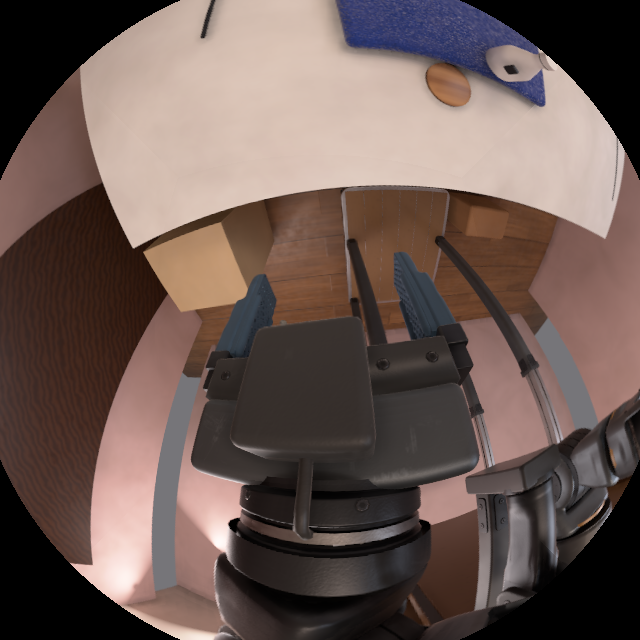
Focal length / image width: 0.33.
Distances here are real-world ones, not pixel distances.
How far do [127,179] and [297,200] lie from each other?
2.820 ft

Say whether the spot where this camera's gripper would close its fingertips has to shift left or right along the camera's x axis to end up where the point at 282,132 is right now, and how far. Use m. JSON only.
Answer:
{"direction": "left", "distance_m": 0.075}

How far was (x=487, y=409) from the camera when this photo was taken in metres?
1.12

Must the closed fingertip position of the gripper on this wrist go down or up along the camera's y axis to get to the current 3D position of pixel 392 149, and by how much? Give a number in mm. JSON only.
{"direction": "up", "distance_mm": 285}

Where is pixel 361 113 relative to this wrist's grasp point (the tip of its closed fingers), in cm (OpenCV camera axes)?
(6.4, -32.9, 8.1)

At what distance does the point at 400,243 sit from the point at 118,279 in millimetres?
1548

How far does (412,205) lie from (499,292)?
1357mm

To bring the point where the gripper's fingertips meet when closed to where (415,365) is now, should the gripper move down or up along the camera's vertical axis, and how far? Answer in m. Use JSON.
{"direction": "down", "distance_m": 0.047}

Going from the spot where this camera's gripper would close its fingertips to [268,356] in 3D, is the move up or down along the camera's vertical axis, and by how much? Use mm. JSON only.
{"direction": "down", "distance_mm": 41}

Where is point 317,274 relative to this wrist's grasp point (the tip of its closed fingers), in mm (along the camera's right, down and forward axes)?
(-25, -266, 1202)

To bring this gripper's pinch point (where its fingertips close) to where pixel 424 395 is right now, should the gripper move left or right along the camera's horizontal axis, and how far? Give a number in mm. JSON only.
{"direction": "right", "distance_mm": 23}

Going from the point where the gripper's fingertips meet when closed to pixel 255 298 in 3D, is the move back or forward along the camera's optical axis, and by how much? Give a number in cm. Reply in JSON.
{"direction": "back", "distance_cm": 2.3}

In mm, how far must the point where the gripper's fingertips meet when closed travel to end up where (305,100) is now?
351

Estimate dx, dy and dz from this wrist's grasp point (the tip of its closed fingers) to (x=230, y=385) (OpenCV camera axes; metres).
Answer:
(-0.043, 0.057, -0.081)

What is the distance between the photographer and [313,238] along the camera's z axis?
1.17 m

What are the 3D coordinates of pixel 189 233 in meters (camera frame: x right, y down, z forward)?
(-0.436, -0.289, 0.569)

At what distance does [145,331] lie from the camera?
1.00 meters

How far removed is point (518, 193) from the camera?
11.34 inches

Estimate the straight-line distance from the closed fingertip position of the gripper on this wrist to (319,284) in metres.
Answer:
1.28

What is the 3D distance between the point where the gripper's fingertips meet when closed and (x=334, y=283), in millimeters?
1280
